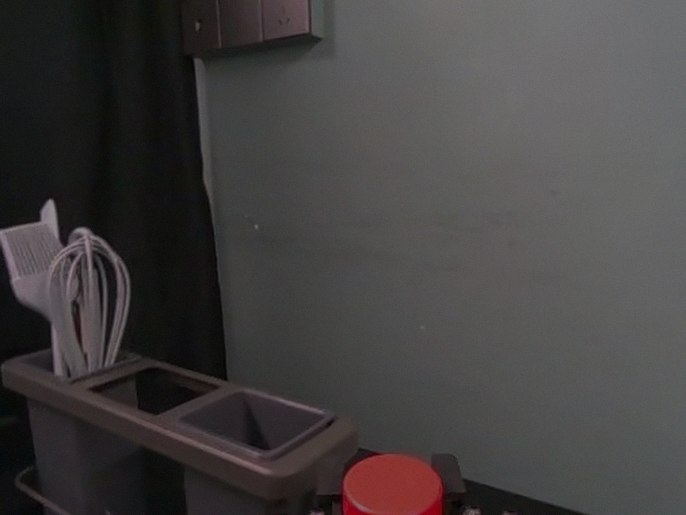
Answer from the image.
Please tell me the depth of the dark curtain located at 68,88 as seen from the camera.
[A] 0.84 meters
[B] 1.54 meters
[A] 0.84 meters
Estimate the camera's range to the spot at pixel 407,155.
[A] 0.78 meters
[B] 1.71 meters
[A] 0.78 meters
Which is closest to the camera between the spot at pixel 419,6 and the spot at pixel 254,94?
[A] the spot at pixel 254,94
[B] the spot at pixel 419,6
[B] the spot at pixel 419,6
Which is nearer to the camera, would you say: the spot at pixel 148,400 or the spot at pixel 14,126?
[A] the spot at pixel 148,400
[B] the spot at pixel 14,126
[A] the spot at pixel 148,400
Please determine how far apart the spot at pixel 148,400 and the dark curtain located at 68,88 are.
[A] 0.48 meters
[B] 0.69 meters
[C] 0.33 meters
[B] 0.69 meters
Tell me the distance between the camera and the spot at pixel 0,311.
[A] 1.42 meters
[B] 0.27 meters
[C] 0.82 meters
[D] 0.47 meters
[C] 0.82 meters
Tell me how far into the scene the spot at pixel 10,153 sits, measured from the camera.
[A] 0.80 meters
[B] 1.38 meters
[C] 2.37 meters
[A] 0.80 meters
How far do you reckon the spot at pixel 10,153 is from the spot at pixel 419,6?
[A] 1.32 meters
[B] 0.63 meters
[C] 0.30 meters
[B] 0.63 meters
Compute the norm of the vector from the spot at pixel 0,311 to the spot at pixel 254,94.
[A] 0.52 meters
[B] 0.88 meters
[A] 0.52 meters
